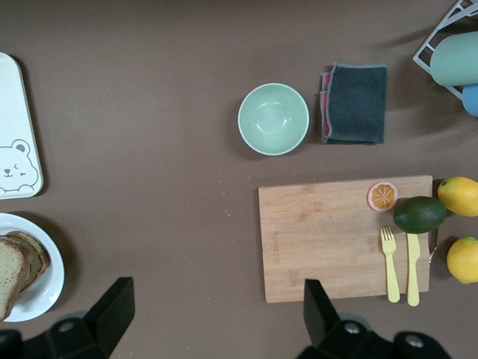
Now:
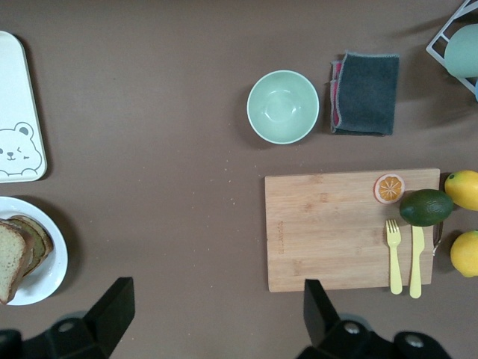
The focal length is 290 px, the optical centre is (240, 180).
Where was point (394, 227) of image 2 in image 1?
[389, 235]
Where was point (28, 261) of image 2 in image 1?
[25, 276]
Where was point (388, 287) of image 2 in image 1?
[385, 295]
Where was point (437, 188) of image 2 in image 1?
[430, 195]
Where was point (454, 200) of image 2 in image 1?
[447, 206]
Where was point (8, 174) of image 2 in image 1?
[5, 191]
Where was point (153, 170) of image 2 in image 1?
[148, 184]
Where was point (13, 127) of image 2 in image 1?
[9, 144]
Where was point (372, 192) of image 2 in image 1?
[365, 200]
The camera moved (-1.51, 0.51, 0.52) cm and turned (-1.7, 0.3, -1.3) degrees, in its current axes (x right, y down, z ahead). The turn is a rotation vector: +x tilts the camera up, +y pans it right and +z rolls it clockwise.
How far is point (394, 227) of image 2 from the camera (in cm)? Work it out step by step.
Match in image 1: (389, 235)
Lens distortion: small
With the camera's turn undone = (389, 235) rotated by (1.7, -0.3, 1.3) degrees = (385, 229)
Parallax in x = 385 - 394 = -9 px, too small to triangulate
Estimated depth ≈ 55.2 cm
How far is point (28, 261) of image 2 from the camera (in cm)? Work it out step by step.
Match in image 1: (25, 276)
Lens distortion: small
With the camera's turn undone = (25, 276) rotated by (1.7, -0.3, 1.3) degrees = (23, 262)
Parallax in x = 23 - 28 = -5 px, too small to triangulate
Estimated depth ≈ 54.1 cm
